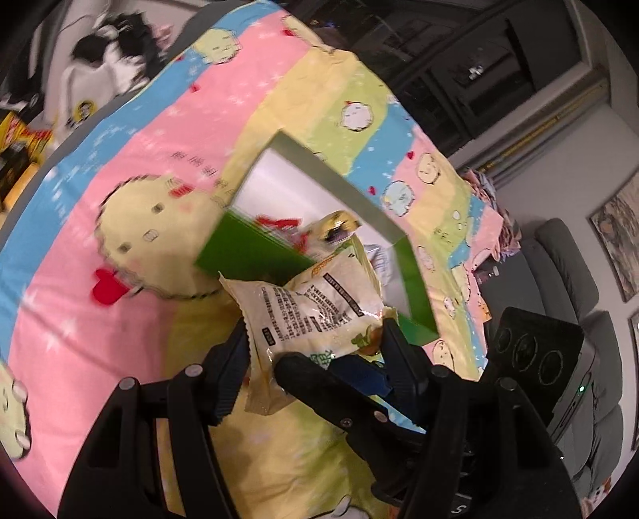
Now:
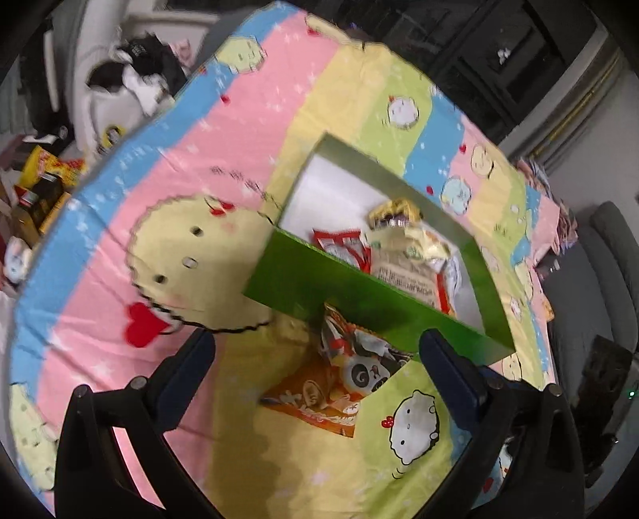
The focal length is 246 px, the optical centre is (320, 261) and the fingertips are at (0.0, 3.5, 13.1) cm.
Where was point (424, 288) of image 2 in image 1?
[353, 273]
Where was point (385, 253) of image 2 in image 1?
[320, 242]
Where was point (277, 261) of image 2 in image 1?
[225, 239]
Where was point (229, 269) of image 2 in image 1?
[184, 244]
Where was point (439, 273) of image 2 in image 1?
[370, 262]
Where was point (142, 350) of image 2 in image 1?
[107, 310]
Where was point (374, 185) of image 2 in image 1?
[318, 181]
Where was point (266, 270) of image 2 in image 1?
[214, 246]
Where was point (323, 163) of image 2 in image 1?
[274, 157]
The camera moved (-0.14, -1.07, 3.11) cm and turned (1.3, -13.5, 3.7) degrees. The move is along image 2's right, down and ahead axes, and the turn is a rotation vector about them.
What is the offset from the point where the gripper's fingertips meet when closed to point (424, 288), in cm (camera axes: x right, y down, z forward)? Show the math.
In image 1: (353, 273)
Lens distortion: too large to triangulate
Depth by eye ≈ 21.2 cm
Right of the camera ≈ 9.7 cm
Down from the camera ≈ 2.5 cm
From the fingertips = (right, down, depth) − fingertips = (9.7, 2.5, 21.2) − (0.0, 3.5, 13.1) = (9.7, -1.0, 8.1) cm
Between the fingers? no
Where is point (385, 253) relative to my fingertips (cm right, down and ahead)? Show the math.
In image 1: (320, 242)
Lens distortion: small
With the camera's turn undone = (320, 242) rotated by (-1.3, 13.5, -3.7) degrees = (378, 245)
Disparity in y = 245 − 253 = -8 px, too small to triangulate
Depth by eye ≈ 23.8 cm
Right of the camera ≈ 6.5 cm
Down from the camera ≈ -0.7 cm
From the fingertips = (right, down, depth) − fingertips = (6.5, -0.7, 23.8) − (0.0, 3.5, 13.1) = (6.5, -4.2, 10.7) cm
Between the fingers? no
